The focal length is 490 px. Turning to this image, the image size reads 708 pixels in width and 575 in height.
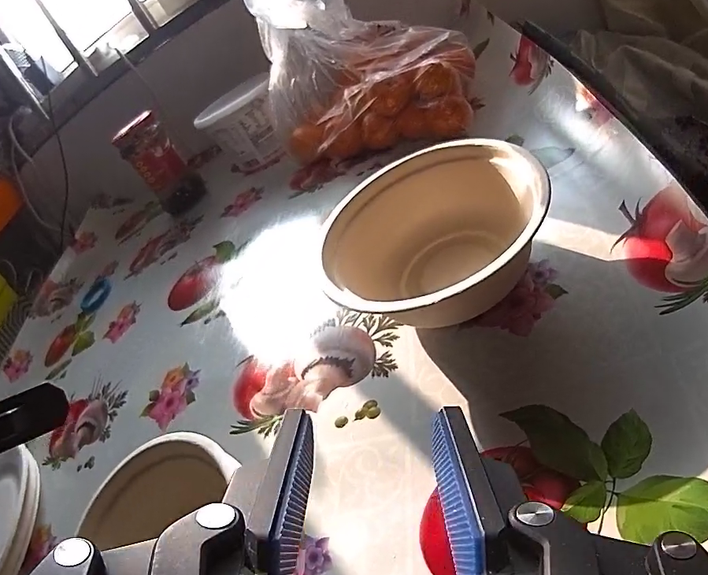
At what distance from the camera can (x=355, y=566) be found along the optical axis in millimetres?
186

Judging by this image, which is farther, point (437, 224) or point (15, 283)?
point (15, 283)

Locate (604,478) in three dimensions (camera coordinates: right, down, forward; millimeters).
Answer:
(98, 75, 161)

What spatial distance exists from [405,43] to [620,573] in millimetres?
464

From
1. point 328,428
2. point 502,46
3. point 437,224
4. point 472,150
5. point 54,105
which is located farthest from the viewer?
point 54,105

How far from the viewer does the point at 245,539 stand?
7.4 cm

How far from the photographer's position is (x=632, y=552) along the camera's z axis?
0.215ft

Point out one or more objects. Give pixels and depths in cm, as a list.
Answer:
- worktop (645, 361): 18.4 cm

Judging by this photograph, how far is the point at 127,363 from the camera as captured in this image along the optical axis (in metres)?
0.405

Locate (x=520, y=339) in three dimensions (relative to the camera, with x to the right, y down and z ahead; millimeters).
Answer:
(82, 25, 229)

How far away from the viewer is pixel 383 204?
298 mm

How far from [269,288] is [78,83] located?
0.605m

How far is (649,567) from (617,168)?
261 mm

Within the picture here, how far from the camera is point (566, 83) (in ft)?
1.075

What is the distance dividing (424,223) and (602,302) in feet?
0.405

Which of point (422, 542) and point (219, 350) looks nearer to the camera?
point (422, 542)

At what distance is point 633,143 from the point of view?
25.2cm

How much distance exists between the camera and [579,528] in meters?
0.071
